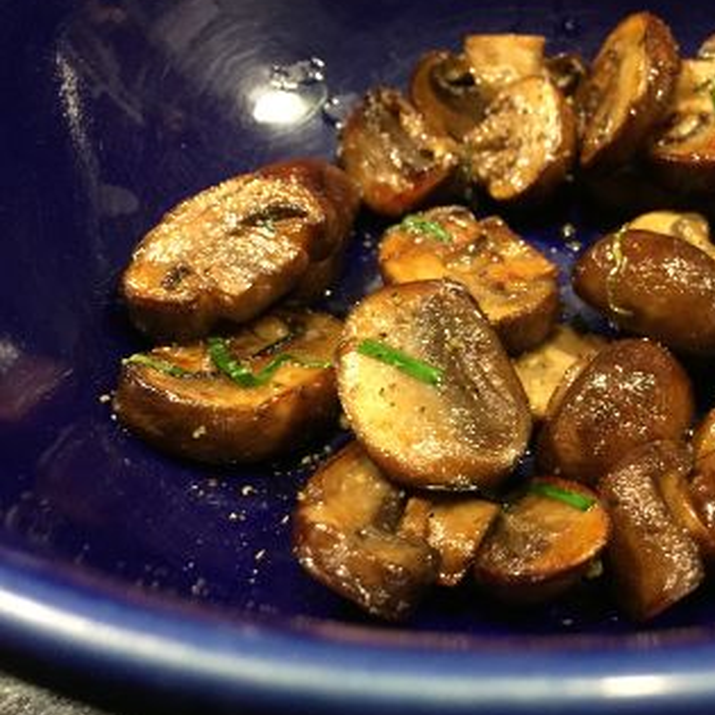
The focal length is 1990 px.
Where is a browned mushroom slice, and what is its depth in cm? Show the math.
Location: (239, 248)
Edge pixels: (128, 309), (352, 187)
Apparent size = √((352 − 128)² + (309 − 187)²) = 255 px
Real size ≈ 3.9 cm
Distance = focal length × real size / apparent size = 1990 × 3.9 / 255 = 30.4 cm
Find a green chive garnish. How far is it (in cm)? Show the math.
Location: (246, 371)
Edge pixels: (209, 359), (330, 366)
Apparent size = √((330 − 209)² + (366 − 359)²) = 121 px
Real size ≈ 1.8 cm
Distance = focal length × real size / apparent size = 1990 × 1.8 / 121 = 29.6 cm
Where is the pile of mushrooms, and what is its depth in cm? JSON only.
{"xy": [557, 396], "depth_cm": 29.0}
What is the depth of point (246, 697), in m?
0.215
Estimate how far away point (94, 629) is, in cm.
21.9
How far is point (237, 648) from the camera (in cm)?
21.7
